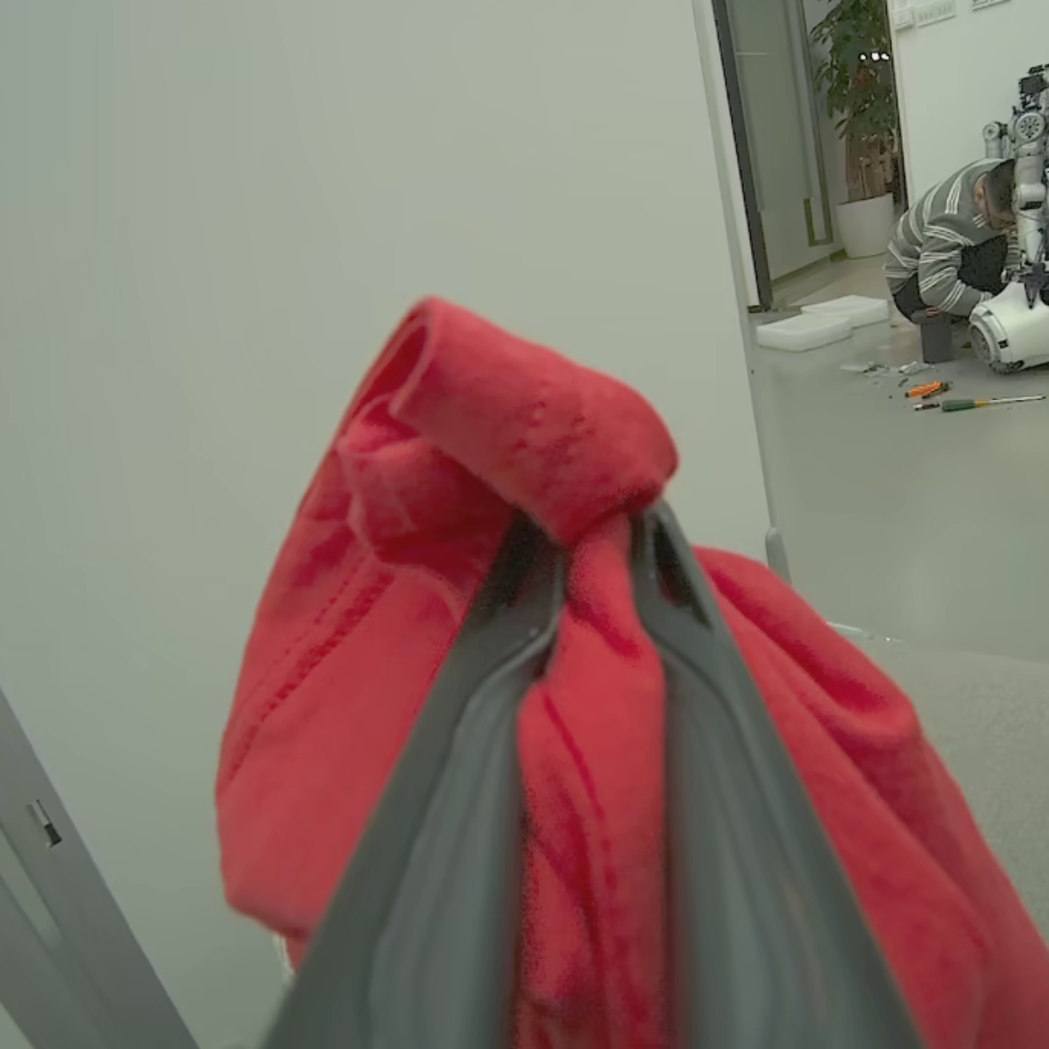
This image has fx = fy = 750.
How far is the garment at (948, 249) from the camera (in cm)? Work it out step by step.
Actual size ≈ 48.4 cm
Opposite edges: (935, 186), (962, 315)
Size in pixels = √((962 − 935)² + (315 − 186)²) = 132 px
Distance = focal length × actual size ÷ size in pixels = 750 × 48.4 ÷ 132 = 275.0 cm
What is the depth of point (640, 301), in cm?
93.0
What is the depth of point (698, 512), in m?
1.04
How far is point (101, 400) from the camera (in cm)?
49.2
